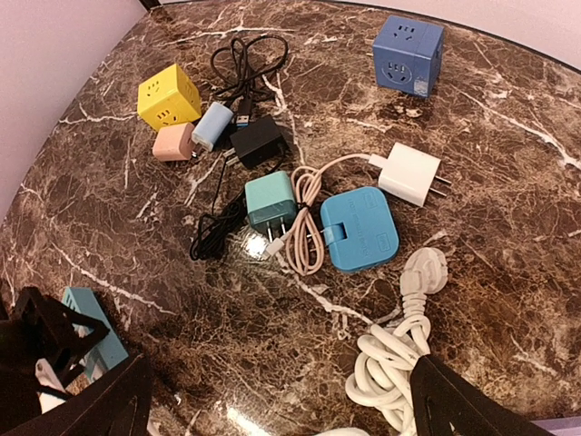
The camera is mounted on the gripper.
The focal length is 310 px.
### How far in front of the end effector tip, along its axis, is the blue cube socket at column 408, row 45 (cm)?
approx. 22.5 centimeters

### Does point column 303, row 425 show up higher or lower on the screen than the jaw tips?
lower

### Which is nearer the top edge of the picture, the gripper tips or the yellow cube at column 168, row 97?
the yellow cube at column 168, row 97

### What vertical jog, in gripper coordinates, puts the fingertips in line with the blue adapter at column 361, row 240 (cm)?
down: 3.1 centimeters

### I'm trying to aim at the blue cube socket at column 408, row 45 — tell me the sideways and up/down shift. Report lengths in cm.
right: 11.6 centimeters / up: 12.7 centimeters

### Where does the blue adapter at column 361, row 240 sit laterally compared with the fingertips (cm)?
right: 6.2 centimeters

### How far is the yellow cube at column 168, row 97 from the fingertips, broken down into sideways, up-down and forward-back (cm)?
left: 13.1 centimeters / up: 7.3 centimeters / forward: 28.7 centimeters

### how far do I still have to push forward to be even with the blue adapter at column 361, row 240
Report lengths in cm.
approx. 14.8 centimeters

